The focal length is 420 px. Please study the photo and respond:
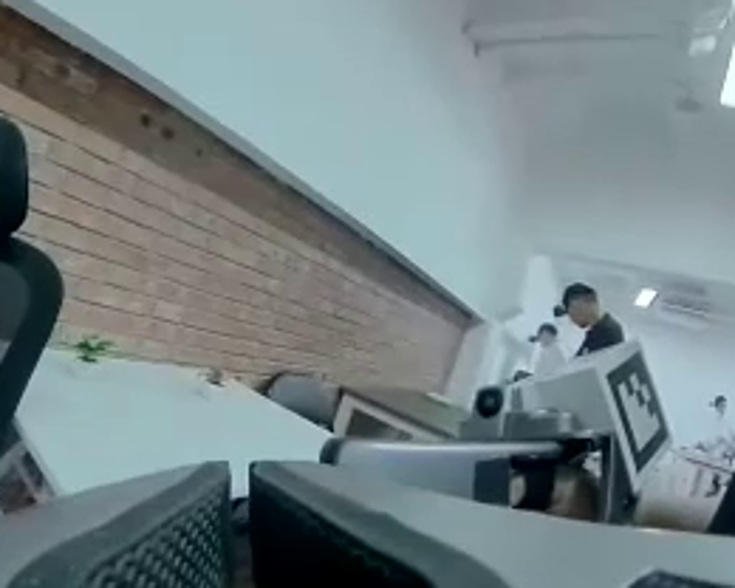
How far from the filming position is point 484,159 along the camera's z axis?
268.9 cm

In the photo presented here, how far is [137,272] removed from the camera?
3.276 ft

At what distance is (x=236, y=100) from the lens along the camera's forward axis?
987mm

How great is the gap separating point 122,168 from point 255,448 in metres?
0.73

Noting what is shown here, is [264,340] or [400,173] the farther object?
[400,173]

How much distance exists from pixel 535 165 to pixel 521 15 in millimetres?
1468

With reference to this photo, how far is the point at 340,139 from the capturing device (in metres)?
1.40

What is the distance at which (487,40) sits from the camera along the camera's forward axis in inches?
88.87

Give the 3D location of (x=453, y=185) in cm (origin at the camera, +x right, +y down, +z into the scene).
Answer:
(47.7, -57.7, 233.1)

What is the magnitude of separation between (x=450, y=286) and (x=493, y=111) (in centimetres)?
116.1

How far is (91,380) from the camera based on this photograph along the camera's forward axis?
28.00 inches

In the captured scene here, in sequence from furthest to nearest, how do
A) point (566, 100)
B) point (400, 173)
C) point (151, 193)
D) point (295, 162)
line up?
1. point (566, 100)
2. point (400, 173)
3. point (295, 162)
4. point (151, 193)

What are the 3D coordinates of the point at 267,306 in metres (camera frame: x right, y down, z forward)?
(-0.348, 0.048, 1.481)

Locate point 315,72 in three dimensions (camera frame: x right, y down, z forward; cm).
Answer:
(-13.3, -68.4, 121.9)

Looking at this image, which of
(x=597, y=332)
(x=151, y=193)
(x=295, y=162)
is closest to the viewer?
(x=151, y=193)

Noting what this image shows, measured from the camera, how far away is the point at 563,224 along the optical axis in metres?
3.56

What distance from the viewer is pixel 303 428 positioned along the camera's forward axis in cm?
104.9

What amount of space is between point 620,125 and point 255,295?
9.782 feet

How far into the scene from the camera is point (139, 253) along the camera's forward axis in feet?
3.26

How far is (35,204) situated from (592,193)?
3.73 meters

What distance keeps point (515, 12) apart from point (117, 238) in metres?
2.42

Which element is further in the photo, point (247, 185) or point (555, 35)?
point (555, 35)

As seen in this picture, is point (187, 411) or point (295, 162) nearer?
point (187, 411)
